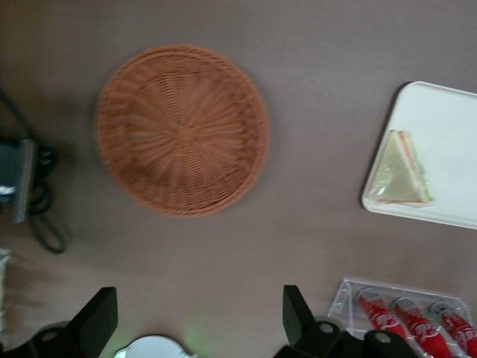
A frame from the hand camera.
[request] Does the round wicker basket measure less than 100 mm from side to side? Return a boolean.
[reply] false
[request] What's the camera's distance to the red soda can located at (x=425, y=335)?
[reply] roughly 577 mm
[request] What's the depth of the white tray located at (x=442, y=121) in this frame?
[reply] roughly 563 mm
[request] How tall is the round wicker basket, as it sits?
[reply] roughly 56 mm
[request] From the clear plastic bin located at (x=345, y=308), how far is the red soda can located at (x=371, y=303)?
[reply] roughly 69 mm
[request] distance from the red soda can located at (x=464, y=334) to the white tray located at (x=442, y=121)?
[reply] roughly 443 mm
